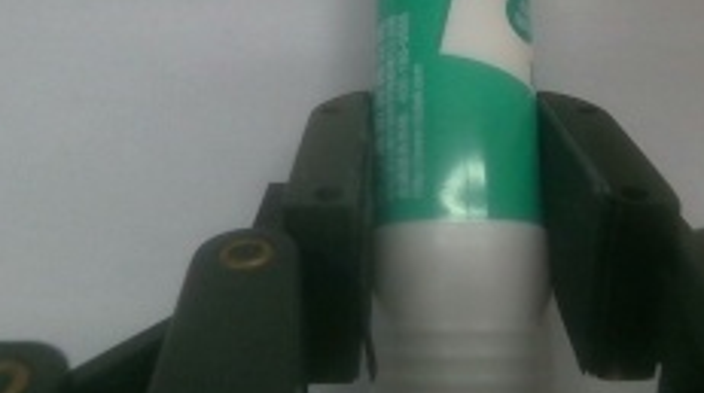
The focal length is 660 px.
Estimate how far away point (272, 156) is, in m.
0.114
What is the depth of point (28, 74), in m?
0.117
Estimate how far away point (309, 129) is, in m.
0.089
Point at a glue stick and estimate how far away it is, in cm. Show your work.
Pixel: (458, 245)
Opposite edges: (374, 109), (533, 112)
Size in the image = sqrt((533 - 374)^2 + (112 - 109)^2) = 159 px
Real size: about 2.1 cm
Depth = focal length * real size / size in the image = 660 * 2.1 / 159 = 8.7 cm
